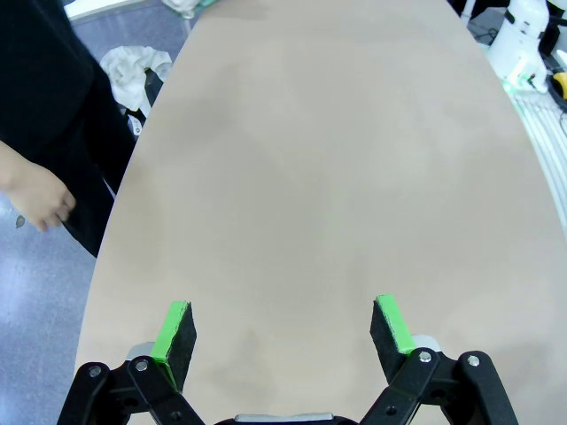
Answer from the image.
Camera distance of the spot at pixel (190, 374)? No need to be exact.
~271 millimetres
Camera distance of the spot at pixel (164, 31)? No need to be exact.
~1268 millimetres
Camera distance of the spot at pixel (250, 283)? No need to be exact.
~313 millimetres
